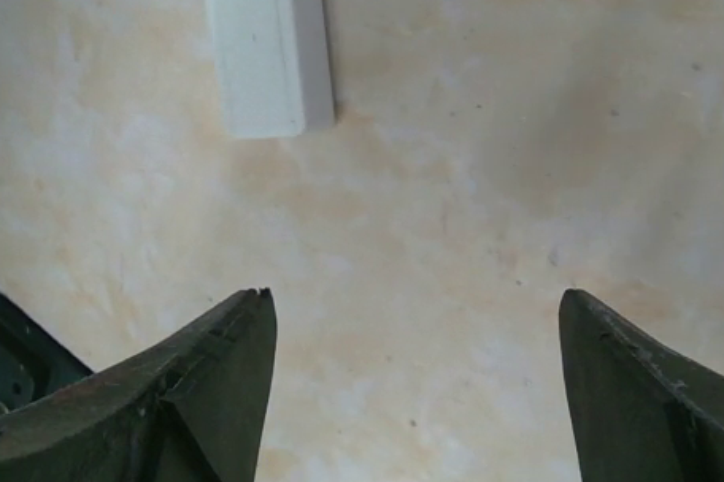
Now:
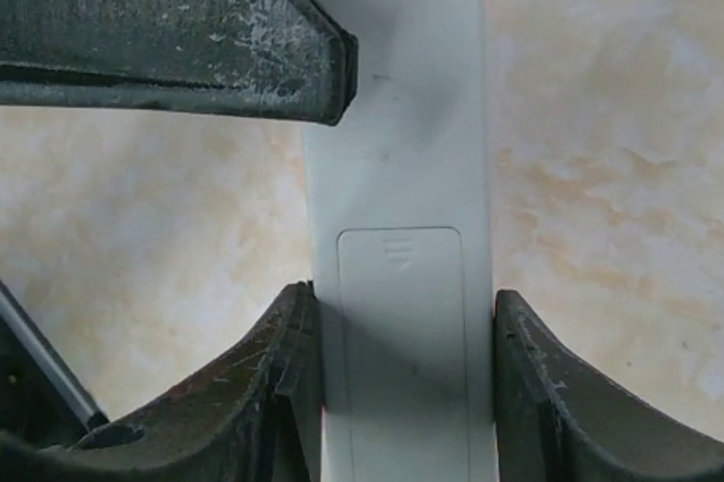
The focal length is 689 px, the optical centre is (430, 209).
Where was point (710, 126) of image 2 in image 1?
out of view
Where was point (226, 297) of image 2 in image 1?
[81, 128]
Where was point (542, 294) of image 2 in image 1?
[473, 32]
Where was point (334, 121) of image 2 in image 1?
moved
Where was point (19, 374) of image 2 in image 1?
out of view
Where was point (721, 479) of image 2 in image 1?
on the gripper
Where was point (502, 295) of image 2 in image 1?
on the gripper
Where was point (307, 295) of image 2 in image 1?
on the gripper
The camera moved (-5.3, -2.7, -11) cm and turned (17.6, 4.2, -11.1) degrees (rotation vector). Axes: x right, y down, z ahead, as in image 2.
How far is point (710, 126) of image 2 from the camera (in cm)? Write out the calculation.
Match in image 1: out of view, so can't triangulate
Depth ~ 31.8 cm
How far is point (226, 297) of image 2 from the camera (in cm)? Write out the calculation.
Match in image 1: (81, 128)
Lens distortion: small
Corrected for the turn = (81, 128) rotated by (-17.6, -4.2, 11.1) degrees = (19, 267)
Shift in x = 19 - 226 = -207 px
Pixels from centre = 19 - 430 = -411 px
Depth = (focal length * move right - pixels from centre * move ahead) / shift = (689 * (-5.3) - (-411) * (-11)) / (-207) = (-3651.7 - 4521) / (-207) = -8172.7 / (-207) = 39.5 cm
